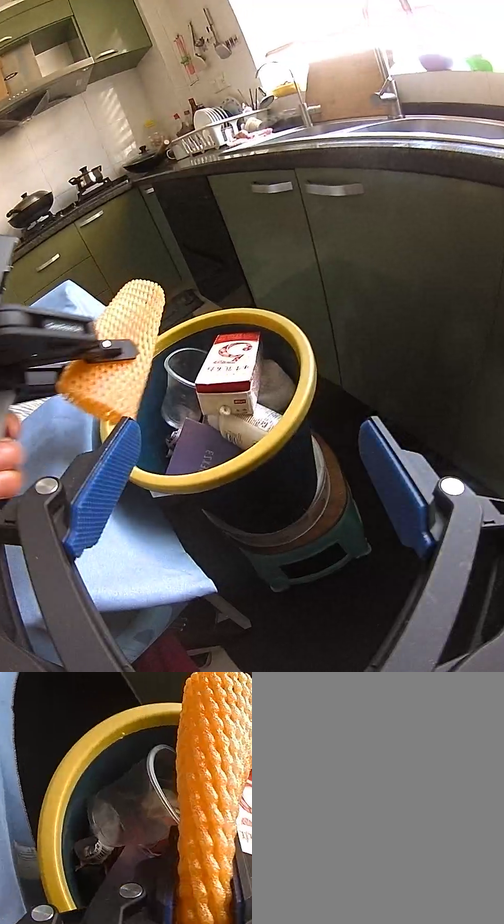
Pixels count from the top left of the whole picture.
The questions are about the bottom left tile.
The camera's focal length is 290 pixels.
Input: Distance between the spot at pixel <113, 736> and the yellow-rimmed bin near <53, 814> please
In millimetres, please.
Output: Approximately 68 mm
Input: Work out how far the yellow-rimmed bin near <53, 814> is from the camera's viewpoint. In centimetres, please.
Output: Approximately 16.9 cm
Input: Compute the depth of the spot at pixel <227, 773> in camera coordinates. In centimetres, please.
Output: Approximately 8.9 cm
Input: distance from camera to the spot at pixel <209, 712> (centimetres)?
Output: Approximately 9.4 cm
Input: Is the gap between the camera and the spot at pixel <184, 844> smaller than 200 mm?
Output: Yes
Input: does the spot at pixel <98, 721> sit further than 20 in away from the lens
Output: Yes
